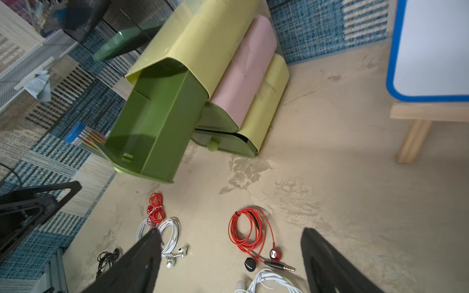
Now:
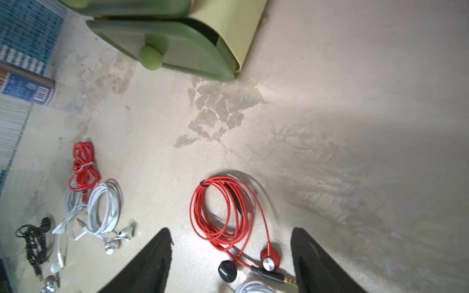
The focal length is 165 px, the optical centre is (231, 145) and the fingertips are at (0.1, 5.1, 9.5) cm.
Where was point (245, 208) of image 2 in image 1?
[261, 226]
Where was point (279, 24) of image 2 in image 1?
[278, 131]
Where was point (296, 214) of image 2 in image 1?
[289, 228]
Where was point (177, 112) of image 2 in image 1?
[222, 174]
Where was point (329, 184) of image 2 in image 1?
[305, 210]
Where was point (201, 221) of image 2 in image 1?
[234, 236]
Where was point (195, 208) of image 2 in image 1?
[231, 228]
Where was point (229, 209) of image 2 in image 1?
[251, 227]
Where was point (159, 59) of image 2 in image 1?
[216, 146]
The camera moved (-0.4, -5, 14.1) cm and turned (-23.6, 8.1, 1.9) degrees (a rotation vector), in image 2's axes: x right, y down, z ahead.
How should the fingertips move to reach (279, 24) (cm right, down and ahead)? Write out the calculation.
Same point in image 1: (278, 131)
Lens distortion: small, but non-square pixels can throw off triangulation
Estimated depth: about 17.1 cm
Right of the camera: about 5.0 cm
Down from the camera: about -11.7 cm
Offset = (right, down, depth) - fingertips = (5.0, -11.7, 17.1) - (0.1, 5.1, 9.5) = (4.9, -16.8, 7.6) cm
Between the fingers? no
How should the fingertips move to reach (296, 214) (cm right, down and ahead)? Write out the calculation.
Same point in image 1: (289, 228)
Lens distortion: small
With the camera's turn undone = (289, 228) rotated by (23.6, -8.1, -1.9) degrees = (260, 151)
Parallax in y = 151 - 214 = -63 px
Pixels from centre = 151 - 145 = 6 px
Depth = (focal length * move down - pixels from centre * move ahead) / parallax = (165 * (-5) - 6 * 14.1) / (-63) = (-825 - 84.6) / (-63) = -909.6 / (-63) = 14.4 cm
Right of the camera: about 5.6 cm
Down from the camera: about 5.7 cm
Offset = (right, down, depth) - fingertips = (5.6, 5.7, 14.4) - (0.1, 5.1, 9.5) = (5.5, 0.6, 4.9) cm
Between the fingers? no
